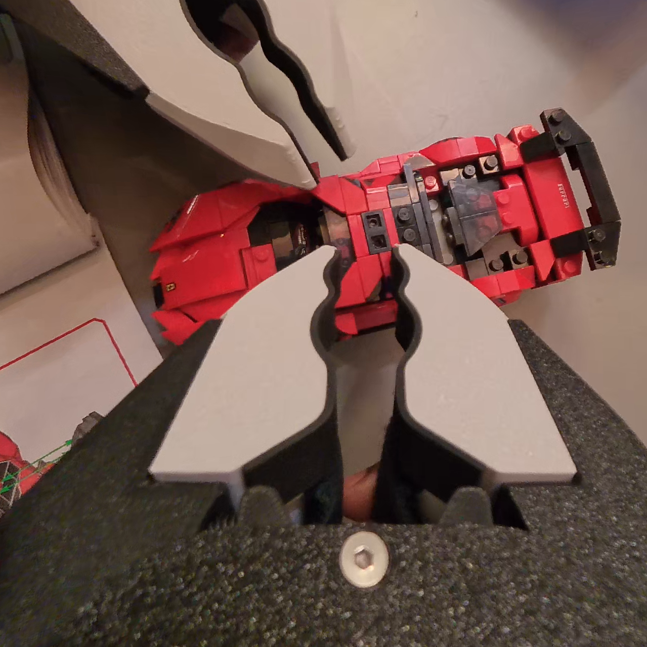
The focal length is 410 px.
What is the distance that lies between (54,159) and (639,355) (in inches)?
10.75

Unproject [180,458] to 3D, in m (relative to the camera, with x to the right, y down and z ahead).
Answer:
(-0.022, 0.021, 0.071)

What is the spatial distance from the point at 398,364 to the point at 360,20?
17.2 centimetres

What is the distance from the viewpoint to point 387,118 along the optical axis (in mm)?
186

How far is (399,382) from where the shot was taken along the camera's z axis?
80mm

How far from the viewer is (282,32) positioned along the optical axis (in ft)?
0.389

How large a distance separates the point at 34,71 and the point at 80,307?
0.380 ft

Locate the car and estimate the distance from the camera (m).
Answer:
(532, 208), 0.151 m

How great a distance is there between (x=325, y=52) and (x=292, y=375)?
105mm

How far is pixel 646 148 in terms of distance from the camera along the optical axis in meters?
0.176

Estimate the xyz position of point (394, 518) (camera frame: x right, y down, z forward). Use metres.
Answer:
(0.030, 0.077, 0.171)

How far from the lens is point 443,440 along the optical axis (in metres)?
0.069

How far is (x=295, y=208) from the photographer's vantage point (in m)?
0.162

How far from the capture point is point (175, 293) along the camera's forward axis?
16.3cm

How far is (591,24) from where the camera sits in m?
0.181
